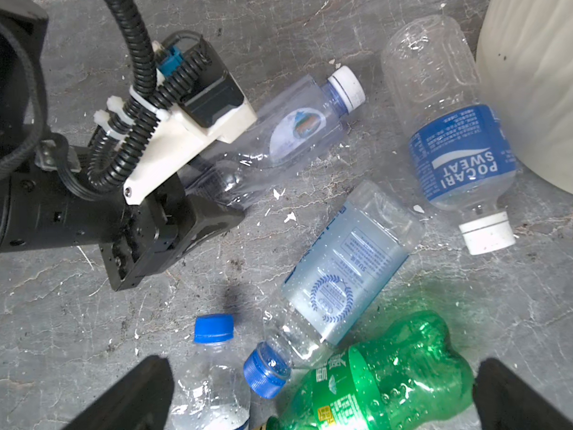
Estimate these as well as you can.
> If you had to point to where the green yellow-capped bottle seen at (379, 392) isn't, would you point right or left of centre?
left
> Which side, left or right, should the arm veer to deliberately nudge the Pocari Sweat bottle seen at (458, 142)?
right
